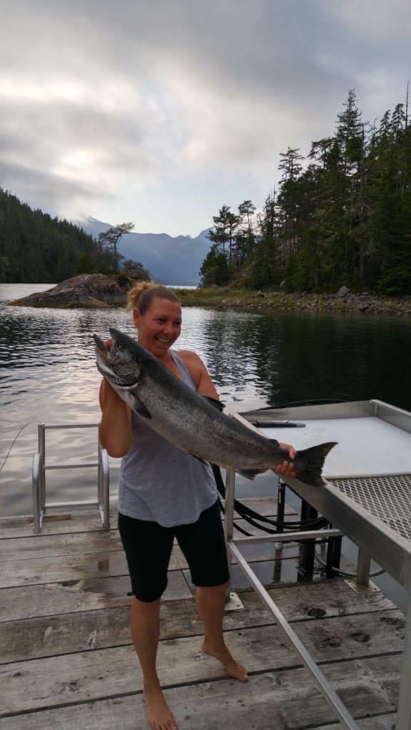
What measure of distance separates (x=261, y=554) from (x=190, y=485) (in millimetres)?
2991

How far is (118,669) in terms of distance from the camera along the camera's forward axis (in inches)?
119

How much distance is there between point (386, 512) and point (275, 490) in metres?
7.68

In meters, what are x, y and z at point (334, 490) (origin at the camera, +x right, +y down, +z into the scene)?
(0.65, 0.63, 2.35)

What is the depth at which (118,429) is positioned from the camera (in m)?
2.36

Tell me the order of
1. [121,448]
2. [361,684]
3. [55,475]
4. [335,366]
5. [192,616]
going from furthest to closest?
[335,366] → [55,475] → [192,616] → [361,684] → [121,448]

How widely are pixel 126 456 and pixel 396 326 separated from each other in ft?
140

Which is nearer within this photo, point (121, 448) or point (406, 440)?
point (121, 448)

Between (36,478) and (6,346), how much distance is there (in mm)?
26470

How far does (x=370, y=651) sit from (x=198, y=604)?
1.42 metres

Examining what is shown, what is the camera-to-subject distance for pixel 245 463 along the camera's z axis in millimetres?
2504

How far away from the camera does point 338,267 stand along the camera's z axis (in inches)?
2623

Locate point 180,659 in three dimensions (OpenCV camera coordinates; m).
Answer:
(-0.17, 1.99, 3.15)

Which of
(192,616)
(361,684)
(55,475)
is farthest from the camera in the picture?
(55,475)

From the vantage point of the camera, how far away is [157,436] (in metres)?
2.54

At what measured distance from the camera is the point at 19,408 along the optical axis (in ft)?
51.0

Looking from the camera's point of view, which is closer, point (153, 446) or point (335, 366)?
point (153, 446)

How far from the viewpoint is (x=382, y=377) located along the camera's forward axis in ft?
74.9

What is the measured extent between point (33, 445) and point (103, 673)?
379 inches

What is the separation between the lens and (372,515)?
6.79 ft

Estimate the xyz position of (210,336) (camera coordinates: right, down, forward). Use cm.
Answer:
(42, -222, 3681)

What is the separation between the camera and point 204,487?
266 cm

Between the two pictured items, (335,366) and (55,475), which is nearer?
(55,475)
